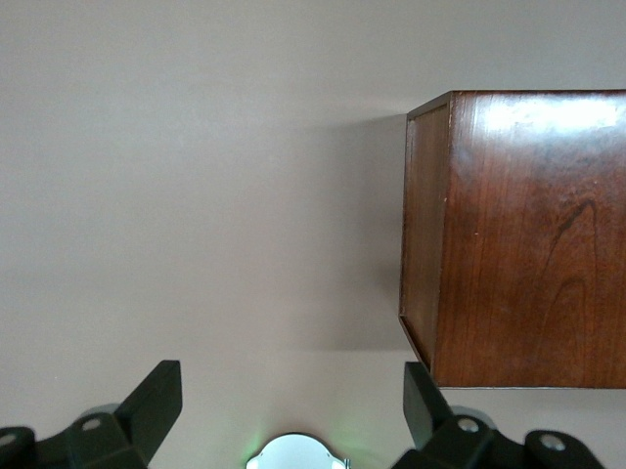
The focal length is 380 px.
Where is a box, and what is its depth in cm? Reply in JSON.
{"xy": [528, 235], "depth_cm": 42.0}
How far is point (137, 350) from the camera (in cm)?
69.0
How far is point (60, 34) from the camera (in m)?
0.583
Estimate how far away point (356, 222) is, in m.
0.636
